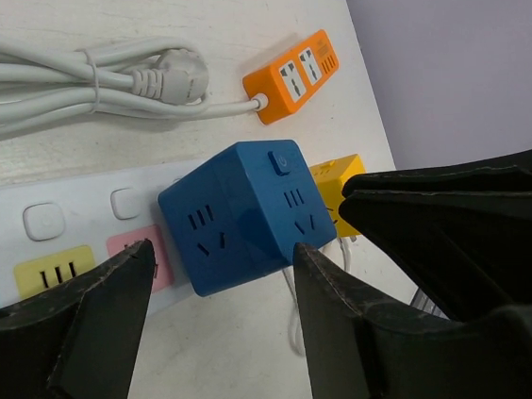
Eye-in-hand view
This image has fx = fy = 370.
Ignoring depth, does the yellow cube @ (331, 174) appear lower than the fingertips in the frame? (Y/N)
N.
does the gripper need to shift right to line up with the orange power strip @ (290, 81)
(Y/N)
Y
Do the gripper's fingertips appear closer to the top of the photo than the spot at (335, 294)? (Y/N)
Y.
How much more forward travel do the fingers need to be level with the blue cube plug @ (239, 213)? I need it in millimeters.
20mm ahead.
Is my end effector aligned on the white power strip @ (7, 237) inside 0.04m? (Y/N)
N
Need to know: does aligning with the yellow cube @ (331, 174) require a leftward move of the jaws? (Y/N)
N
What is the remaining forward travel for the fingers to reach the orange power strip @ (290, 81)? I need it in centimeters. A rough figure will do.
Around 22cm forward.
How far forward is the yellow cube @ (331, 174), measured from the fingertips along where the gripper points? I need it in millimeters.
That'd be 157mm.
